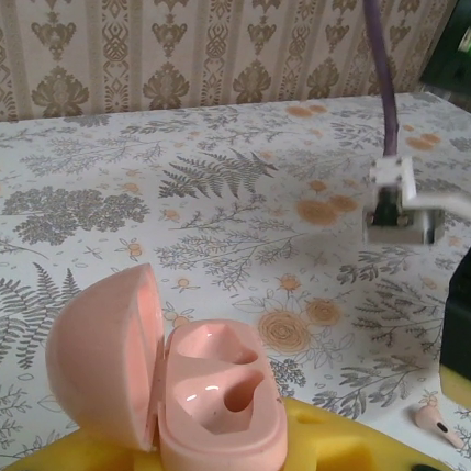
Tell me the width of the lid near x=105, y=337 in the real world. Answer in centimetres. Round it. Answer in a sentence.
It measures about 2 cm.
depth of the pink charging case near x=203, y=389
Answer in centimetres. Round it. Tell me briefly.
Depth: 7 cm.
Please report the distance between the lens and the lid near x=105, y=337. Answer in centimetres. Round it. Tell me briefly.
6 cm from the camera.
